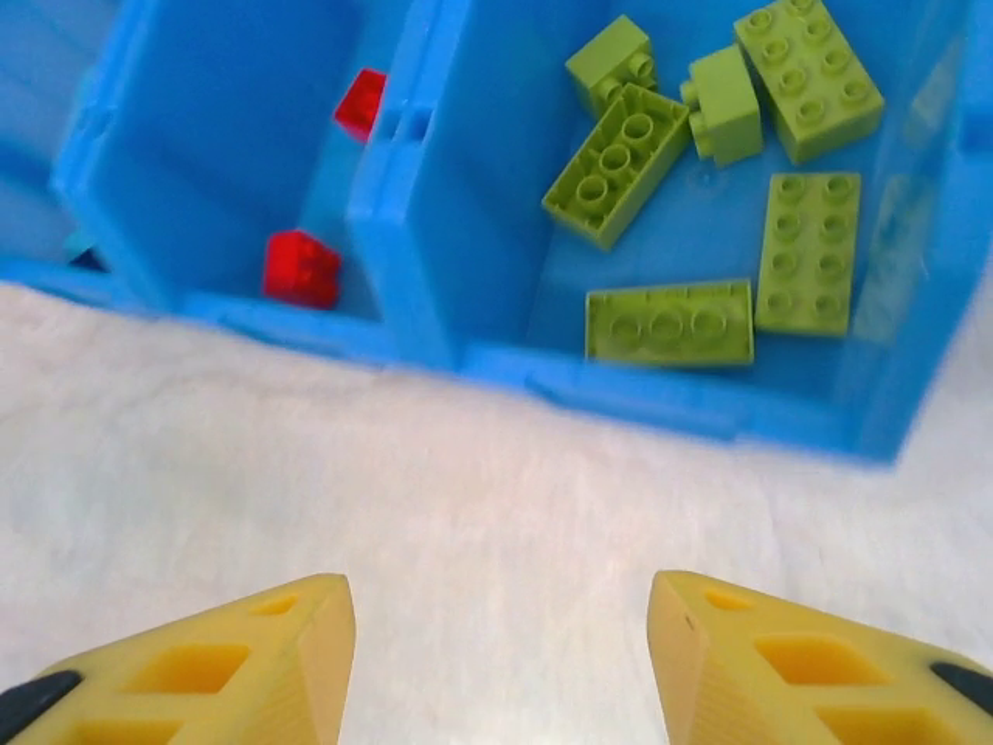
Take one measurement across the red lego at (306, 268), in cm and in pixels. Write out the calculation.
Actual size ≈ 3.6 cm
Endpoints: (265, 263), (338, 273)
Apparent size = √((338 − 265)² + (273 − 263)²) = 74 px
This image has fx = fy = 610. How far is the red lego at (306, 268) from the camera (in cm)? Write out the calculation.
Distance = focal length × actual size ÷ apparent size = 610 × 3.6 ÷ 74 = 29.7 cm
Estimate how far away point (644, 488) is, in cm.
24.6
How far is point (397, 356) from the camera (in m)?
0.236
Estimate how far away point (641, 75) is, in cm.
26.0
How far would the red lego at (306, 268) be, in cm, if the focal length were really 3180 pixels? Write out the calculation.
Distance = focal length × actual size ÷ apparent size = 3180 × 3.6 ÷ 74 = 154.7 cm
